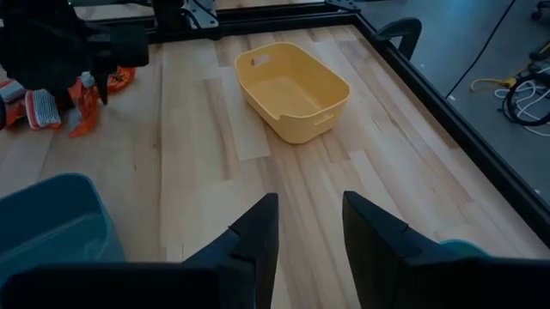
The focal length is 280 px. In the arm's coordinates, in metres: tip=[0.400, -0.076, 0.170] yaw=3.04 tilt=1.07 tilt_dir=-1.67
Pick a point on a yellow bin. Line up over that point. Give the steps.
Yellow bin: pixel (296, 93)
Where the gripper would land: below the picture
Gap right in the picture ≈ 0.020 m
Gap up in the picture ≈ 0.299 m
Picture right, in the arm's axes = (cos(yaw), sin(yaw)) = (cos(3.04), sin(3.04)) = (-0.995, 0.101)
Picture up, in the arm's axes = (-sin(yaw), cos(yaw)) = (-0.101, -0.995)
Move = gap right · picture right + gap up · picture up = 0.020 · (-0.995, 0.101) + 0.299 · (-0.101, -0.995) = (-0.050, -0.295) m
Target = tip + move = (0.400, -0.076) + (-0.050, -0.295) = (0.350, -0.371) m
Distance to move = √((-0.050)² + (-0.295)²) = 0.299 m
Lined up already (within 0.02 m)? 0.299 ≥ 0.02, so no
